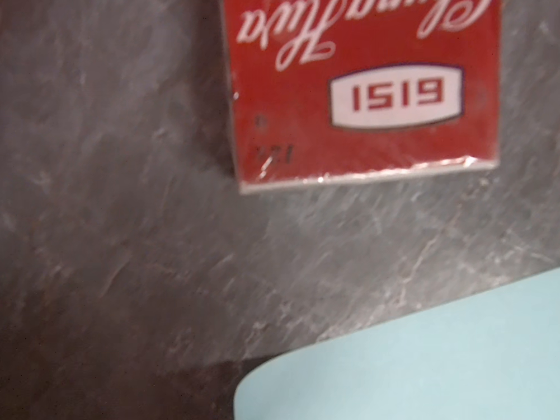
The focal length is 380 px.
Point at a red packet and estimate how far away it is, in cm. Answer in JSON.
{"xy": [362, 12], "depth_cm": 6.3}
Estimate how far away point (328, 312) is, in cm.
9.0
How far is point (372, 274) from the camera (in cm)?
8.8
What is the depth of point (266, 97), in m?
0.07
